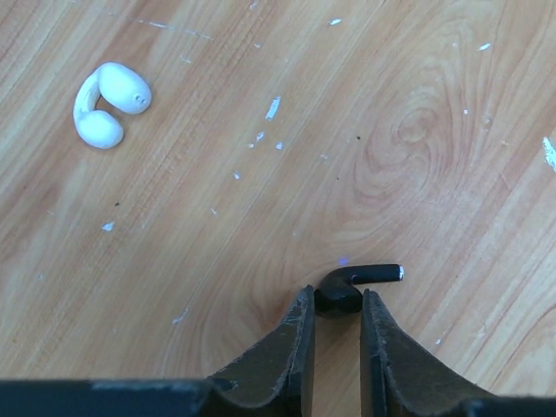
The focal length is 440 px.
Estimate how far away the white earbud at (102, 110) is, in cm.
14.1
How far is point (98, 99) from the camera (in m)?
0.151
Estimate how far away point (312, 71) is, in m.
0.155
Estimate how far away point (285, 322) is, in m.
0.112
